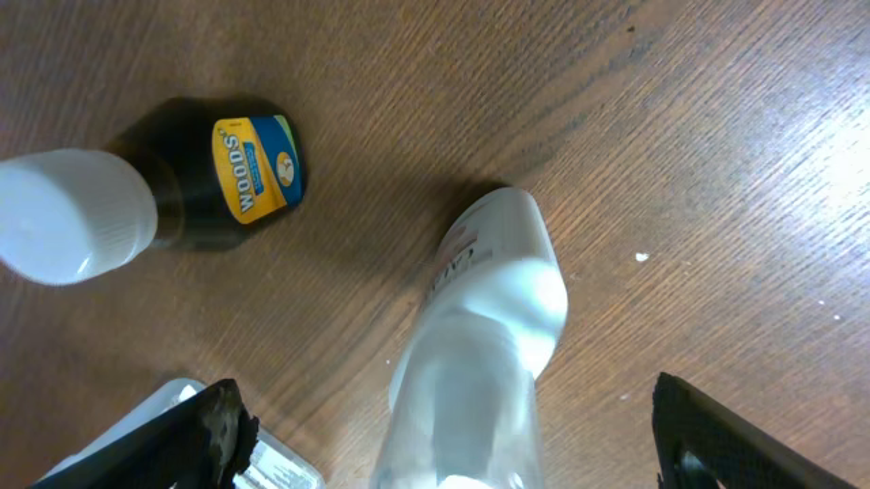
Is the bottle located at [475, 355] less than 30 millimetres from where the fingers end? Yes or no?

Yes.

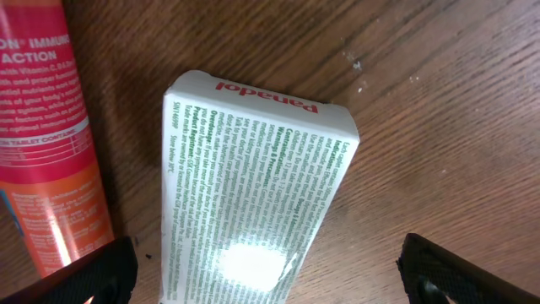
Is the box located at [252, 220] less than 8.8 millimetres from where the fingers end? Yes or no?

No.

